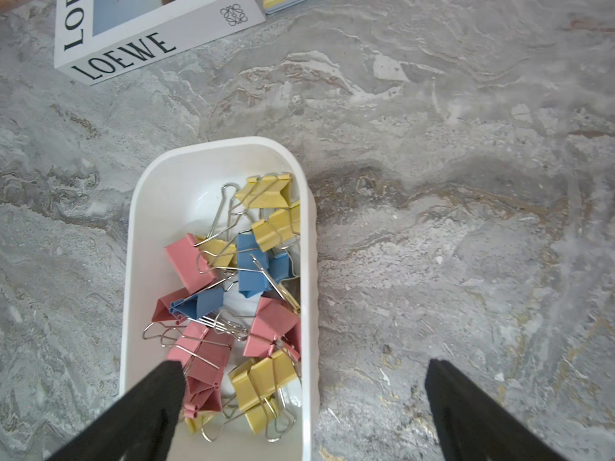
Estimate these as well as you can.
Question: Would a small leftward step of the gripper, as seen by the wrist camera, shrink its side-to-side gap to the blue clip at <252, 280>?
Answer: yes

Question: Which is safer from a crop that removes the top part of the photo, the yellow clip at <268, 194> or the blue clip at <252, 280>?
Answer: the blue clip

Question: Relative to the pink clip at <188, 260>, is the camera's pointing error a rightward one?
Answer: yes

